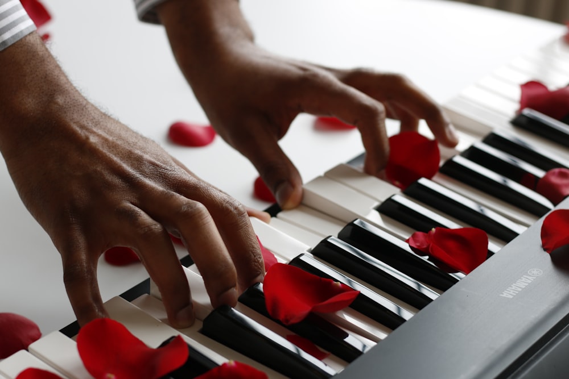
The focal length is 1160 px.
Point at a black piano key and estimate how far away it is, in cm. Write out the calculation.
Location: (310, 327)
Opposite edges: (242, 293), (362, 353)
Size in pixels = sqrt((362 - 242)**2 + (353 - 293)**2) = 134 px
Physical size ~ 7.7 cm
Distance from the camera = focal length * physical size / size in pixels = 1160 * 7.7 / 134 = 66.7 cm
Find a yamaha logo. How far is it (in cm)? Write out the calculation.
Location: (522, 283)
Opposite edges: (502, 296), (540, 269)
Size in pixels = sqrt((540 - 502)**2 + (296 - 269)**2) = 47 px
Physical size ~ 2.9 cm
Distance from the camera = focal length * physical size / size in pixels = 1160 * 2.9 / 47 = 71.6 cm
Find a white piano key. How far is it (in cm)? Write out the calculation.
Location: (349, 205)
Opposite edges: (304, 186), (412, 233)
Size in pixels = sqrt((412 - 304)**2 + (233 - 186)**2) = 118 px
Physical size ~ 8.0 cm
Distance from the camera = focal length * physical size / size in pixels = 1160 * 8.0 / 118 = 78.6 cm
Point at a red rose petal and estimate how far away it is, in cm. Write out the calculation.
Location: (302, 294)
Opposite edges: (264, 290), (354, 298)
Size in pixels = sqrt((354 - 264)**2 + (298 - 290)**2) = 90 px
Physical size ~ 5.2 cm
Distance from the camera = focal length * physical size / size in pixels = 1160 * 5.2 / 90 = 67.0 cm
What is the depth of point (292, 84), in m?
0.867
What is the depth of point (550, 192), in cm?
82.1
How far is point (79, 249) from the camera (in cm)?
67.4
